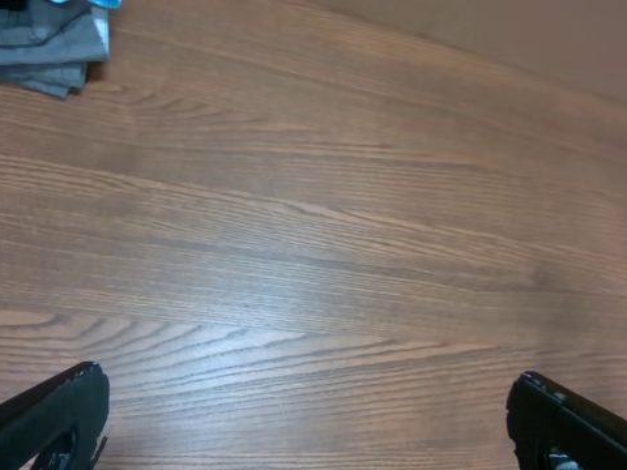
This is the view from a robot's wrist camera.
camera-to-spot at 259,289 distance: 476mm.
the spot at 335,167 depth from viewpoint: 577mm.
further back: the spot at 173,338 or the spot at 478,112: The spot at 478,112.
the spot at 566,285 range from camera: 642mm.
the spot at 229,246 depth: 484mm.
